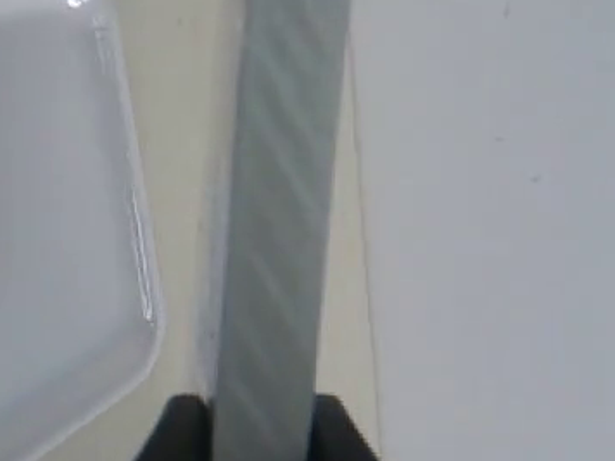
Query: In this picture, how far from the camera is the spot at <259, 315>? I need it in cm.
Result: Approximately 9.3 cm.
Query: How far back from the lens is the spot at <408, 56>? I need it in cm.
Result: Looks like 56.5 cm.
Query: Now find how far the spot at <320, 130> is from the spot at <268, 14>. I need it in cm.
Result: Estimated: 1.3 cm.
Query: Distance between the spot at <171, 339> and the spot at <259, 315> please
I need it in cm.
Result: 37.0 cm
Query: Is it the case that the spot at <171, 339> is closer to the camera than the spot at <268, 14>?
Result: No.
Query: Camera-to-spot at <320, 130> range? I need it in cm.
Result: Roughly 9.1 cm.
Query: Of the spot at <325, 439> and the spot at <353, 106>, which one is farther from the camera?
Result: The spot at <353, 106> is further.
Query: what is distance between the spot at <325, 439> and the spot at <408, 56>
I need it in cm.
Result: That's roughly 48.8 cm.
